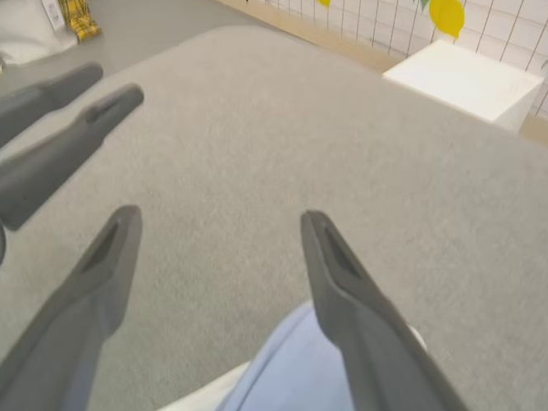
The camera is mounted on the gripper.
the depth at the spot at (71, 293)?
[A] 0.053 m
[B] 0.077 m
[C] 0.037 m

B

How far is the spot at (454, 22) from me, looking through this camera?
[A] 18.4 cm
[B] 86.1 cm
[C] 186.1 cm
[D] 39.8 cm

B

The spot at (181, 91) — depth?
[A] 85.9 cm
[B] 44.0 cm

B

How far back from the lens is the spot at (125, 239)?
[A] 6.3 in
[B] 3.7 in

B

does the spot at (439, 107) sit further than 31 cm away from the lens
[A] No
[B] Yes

B

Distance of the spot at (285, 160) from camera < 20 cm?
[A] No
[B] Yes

A

